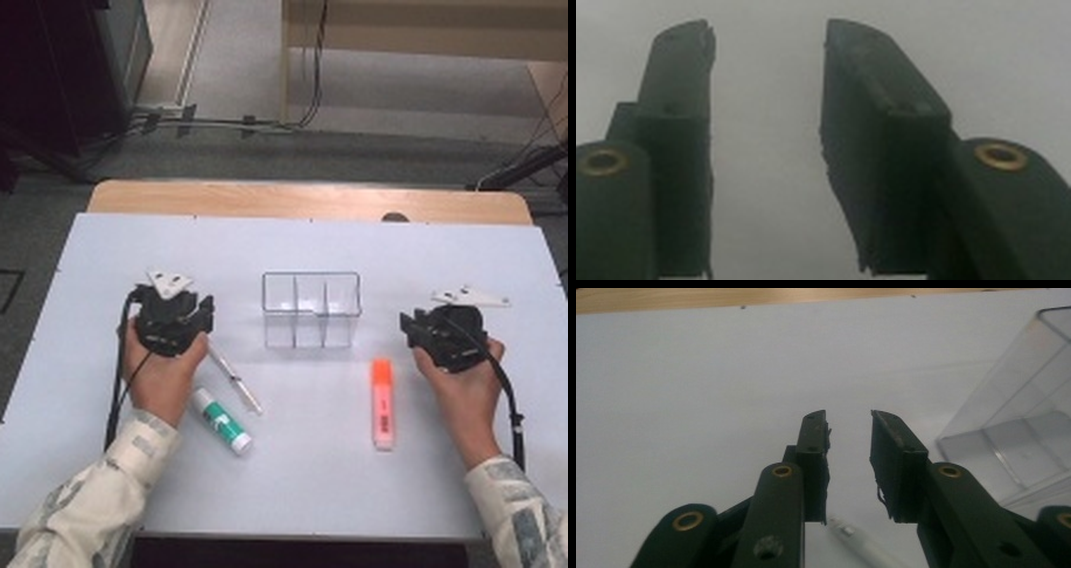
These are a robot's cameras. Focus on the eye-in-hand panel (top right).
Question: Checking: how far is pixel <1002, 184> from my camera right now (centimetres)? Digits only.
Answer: 7.4

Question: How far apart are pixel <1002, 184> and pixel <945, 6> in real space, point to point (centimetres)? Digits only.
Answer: 10.9

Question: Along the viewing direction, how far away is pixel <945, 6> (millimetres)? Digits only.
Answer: 172

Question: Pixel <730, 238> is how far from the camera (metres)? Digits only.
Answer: 0.139

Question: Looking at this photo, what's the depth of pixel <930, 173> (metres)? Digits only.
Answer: 0.082

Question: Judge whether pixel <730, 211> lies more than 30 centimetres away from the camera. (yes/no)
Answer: No.

